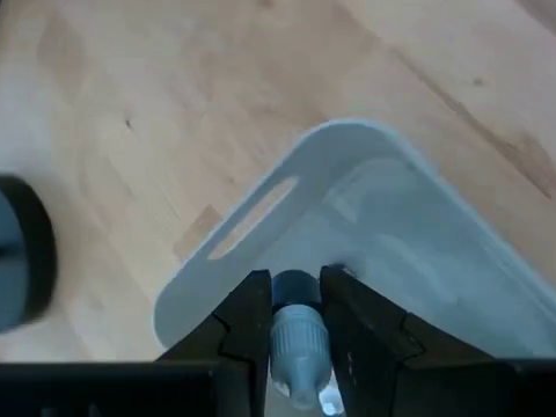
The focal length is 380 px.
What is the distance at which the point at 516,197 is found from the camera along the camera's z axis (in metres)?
0.177

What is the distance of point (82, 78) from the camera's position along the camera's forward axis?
0.286 metres

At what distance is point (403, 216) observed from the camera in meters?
0.197

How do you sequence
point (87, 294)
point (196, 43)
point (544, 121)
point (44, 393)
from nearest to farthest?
point (44, 393)
point (544, 121)
point (196, 43)
point (87, 294)

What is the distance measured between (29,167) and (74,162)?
62 mm

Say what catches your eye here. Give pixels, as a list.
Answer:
- clear tray [348,220]

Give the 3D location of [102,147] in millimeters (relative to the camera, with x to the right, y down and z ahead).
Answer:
(-136, -47, 284)

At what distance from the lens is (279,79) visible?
219 millimetres

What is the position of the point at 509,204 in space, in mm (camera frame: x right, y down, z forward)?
(107, -2, 179)

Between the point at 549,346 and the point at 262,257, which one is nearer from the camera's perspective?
the point at 549,346

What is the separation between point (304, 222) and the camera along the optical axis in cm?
21.9

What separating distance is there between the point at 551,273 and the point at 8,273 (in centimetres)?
38.5

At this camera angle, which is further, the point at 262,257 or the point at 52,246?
the point at 52,246

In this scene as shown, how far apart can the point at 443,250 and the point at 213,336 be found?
15.6 cm

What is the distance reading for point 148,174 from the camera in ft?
0.874

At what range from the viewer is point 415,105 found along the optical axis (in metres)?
0.191

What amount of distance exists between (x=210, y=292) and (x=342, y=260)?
0.075 m

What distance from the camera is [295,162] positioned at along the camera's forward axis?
14.2 centimetres
